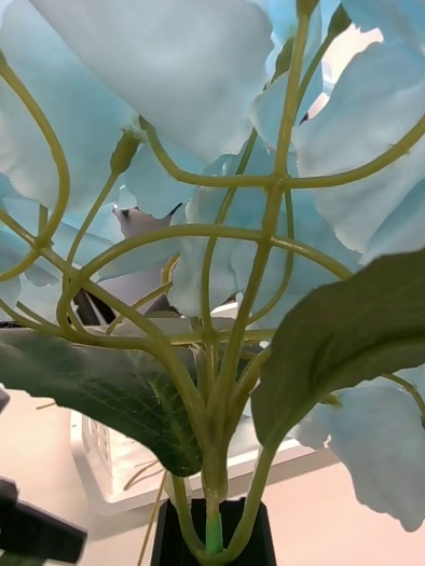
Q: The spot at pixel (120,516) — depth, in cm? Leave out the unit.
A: 53.5
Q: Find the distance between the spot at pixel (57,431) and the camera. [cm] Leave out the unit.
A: 68.9
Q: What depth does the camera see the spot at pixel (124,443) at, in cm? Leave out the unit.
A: 63.3
